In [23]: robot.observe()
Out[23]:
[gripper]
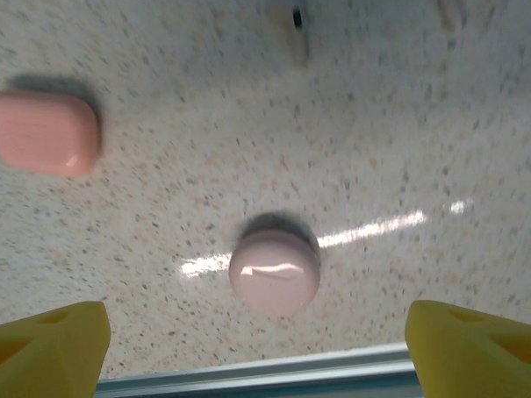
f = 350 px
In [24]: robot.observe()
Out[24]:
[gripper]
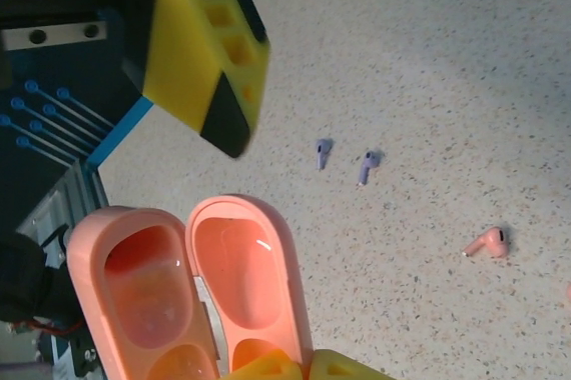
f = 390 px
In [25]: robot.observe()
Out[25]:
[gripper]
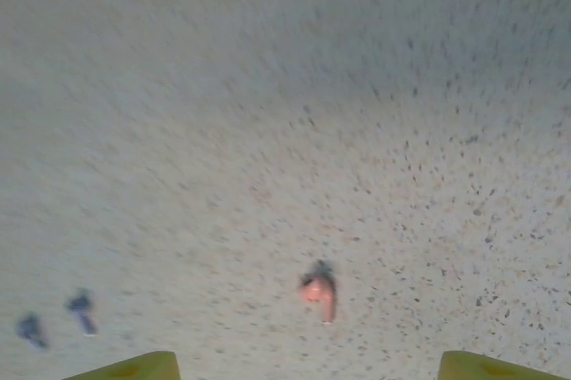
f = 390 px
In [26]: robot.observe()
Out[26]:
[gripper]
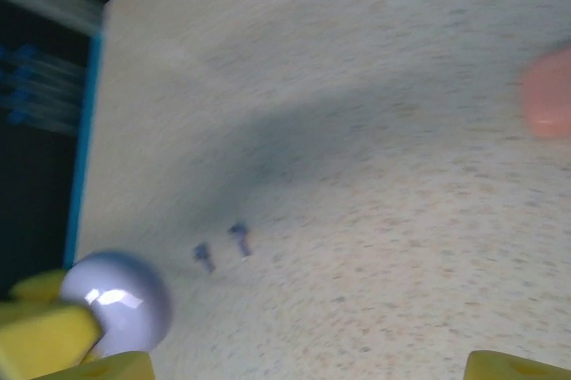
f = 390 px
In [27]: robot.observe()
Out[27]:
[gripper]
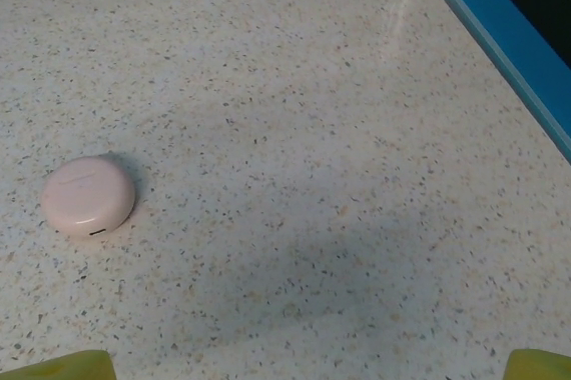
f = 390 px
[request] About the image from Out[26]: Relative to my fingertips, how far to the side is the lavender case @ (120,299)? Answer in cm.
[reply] Left 7 cm
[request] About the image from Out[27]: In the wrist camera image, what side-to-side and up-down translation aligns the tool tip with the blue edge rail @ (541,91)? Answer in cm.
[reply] Right 18 cm, up 3 cm
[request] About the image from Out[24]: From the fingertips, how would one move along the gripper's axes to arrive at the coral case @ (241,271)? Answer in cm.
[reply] Left 2 cm, up 2 cm, forward 1 cm
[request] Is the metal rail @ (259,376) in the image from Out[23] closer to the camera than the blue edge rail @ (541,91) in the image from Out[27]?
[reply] Yes
